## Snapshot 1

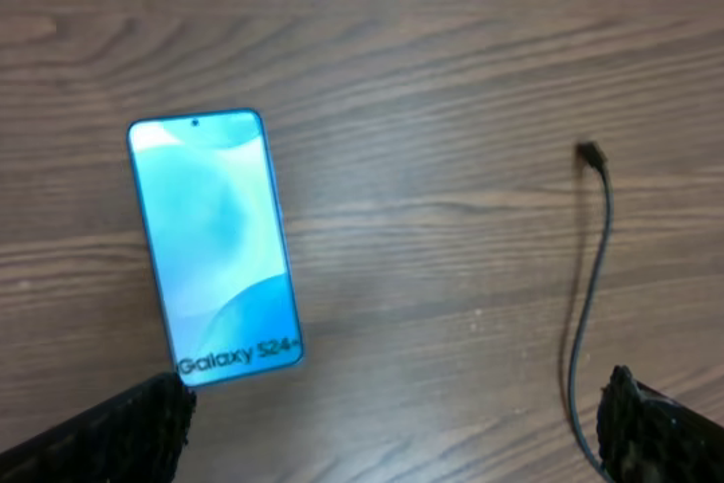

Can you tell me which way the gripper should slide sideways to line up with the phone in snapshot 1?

left

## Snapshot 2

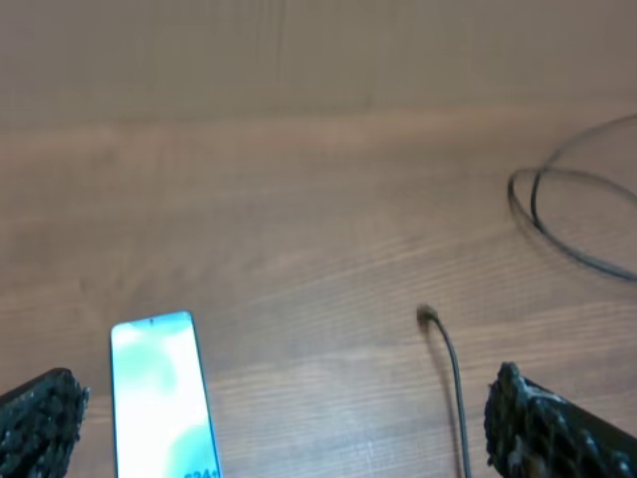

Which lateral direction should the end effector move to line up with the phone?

left

